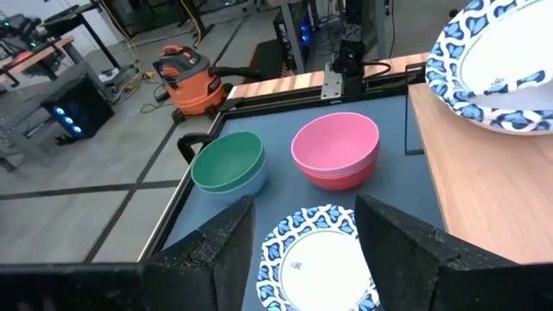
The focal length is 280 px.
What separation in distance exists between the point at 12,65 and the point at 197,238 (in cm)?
393.6

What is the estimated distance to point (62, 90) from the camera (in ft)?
10.293

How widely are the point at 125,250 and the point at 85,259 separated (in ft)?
1.040

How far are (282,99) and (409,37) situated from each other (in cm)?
247.6

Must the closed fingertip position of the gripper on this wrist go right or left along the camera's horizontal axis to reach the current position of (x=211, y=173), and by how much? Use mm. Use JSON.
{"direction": "left", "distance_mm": 153}

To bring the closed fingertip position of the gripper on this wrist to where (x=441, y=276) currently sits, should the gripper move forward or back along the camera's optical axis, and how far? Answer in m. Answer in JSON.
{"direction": "back", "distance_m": 0.052}

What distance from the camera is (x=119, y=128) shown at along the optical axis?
3.308 m

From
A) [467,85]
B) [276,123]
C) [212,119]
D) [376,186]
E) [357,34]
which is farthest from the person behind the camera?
[212,119]

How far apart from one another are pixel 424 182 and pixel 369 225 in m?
0.456

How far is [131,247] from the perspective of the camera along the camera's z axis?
1.831 m

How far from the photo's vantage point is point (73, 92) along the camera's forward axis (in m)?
3.169

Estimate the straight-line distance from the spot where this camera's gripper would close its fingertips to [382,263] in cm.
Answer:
3.6

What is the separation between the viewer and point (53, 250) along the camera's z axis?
2.044 meters

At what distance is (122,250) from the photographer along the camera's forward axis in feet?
6.031

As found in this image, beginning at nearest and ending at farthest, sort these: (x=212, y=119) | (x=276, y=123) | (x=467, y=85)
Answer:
1. (x=467, y=85)
2. (x=276, y=123)
3. (x=212, y=119)

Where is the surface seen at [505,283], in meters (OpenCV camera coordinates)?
(0.035, 0.020, 0.043)

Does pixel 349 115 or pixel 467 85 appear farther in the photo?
pixel 349 115

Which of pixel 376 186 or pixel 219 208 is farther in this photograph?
pixel 219 208

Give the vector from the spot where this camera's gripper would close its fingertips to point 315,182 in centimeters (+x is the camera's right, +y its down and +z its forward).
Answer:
(5.4, 2.3, 38.1)

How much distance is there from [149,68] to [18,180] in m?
2.405

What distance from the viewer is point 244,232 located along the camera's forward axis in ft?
0.278

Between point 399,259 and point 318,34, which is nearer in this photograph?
point 399,259

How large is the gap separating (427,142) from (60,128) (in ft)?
14.033

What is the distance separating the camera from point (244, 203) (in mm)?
95

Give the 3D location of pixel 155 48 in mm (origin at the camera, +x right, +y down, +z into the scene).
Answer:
(-2276, -2026, 5131)

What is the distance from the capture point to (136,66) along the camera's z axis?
467.2 centimetres

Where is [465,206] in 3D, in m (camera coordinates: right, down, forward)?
(0.193, 0.049, 0.288)
